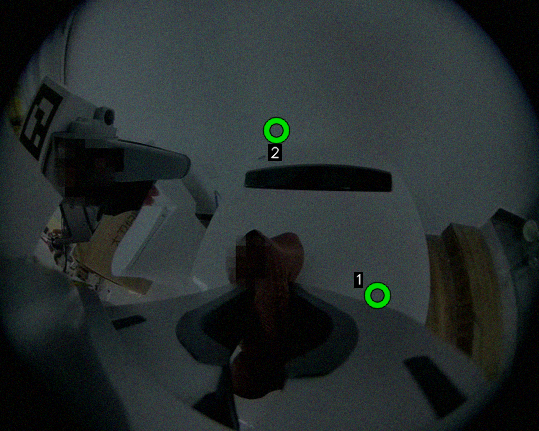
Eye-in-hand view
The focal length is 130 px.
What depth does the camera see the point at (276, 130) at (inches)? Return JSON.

{"answer_in": 14.4}

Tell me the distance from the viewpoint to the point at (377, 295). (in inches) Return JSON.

{"answer_in": 4.5}

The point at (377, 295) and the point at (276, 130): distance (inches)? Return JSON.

{"answer_in": 18.4}

